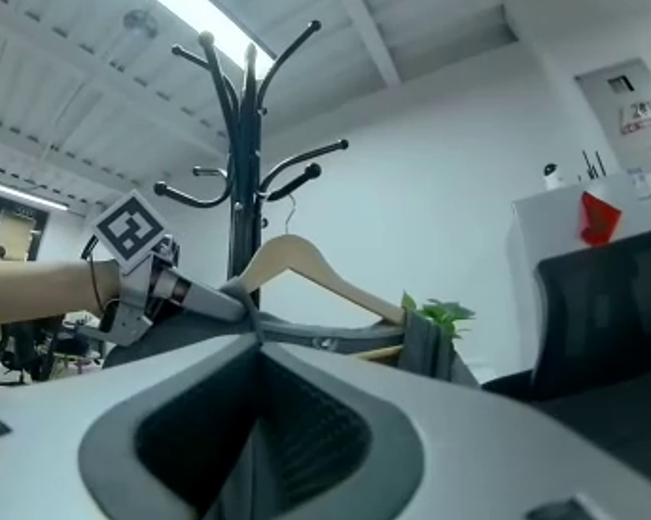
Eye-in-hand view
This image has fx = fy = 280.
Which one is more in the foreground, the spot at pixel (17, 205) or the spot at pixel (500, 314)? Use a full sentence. Between the spot at pixel (500, 314) and the spot at pixel (17, 205), the nearer to the camera turns out to be the spot at pixel (500, 314).
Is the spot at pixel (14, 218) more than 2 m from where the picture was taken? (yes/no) yes
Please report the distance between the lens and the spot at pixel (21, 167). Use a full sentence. The depth at the spot at pixel (21, 167) is 2.32 m.
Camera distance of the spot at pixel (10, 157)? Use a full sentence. Seen from the camera, the spot at pixel (10, 157) lies at a depth of 2.08 m.
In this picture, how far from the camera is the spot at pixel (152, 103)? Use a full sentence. The distance between the lens and the spot at pixel (152, 103) is 1.75 m.
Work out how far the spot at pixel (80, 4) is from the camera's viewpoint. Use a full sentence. The spot at pixel (80, 4) appears at a camera distance of 0.86 m.
